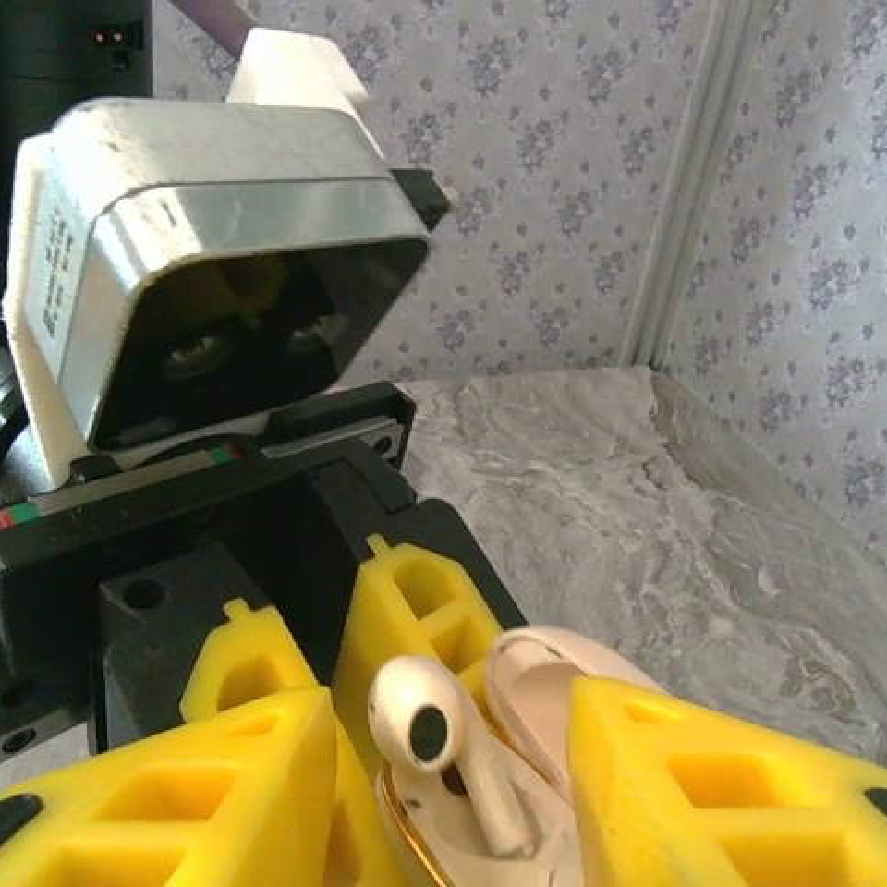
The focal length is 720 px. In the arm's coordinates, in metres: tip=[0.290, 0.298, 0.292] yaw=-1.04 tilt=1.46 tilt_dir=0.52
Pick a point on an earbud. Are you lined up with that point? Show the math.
Earbud: at (414, 721)
Spot straight below the gripper: (448, 734)
Error right in the image ≈ -0.005 m
Error up in the image ≈ -0.001 m
Image right, in the arm's axes = (cos(yaw), sin(yaw)) = (cos(-1.04), sin(-1.04)) = (0.506, -0.862)
Image up, in the arm's axes = (-sin(yaw), cos(yaw)) = (0.862, 0.506)
Move = error right × image right + error up × image up = -0.005 × (0.506, -0.862) + (-0.001) × (0.862, 0.506) = (-0.003, 0.004) m
Target = tip + move = (0.290, 0.298) + (-0.003, 0.004) = (0.287, 0.302) m
Length of the move = √((-0.003)² + 0.004²) = 0.005 m
Lined up (within 0.02 m)? 0.005 < 0.02, so yes
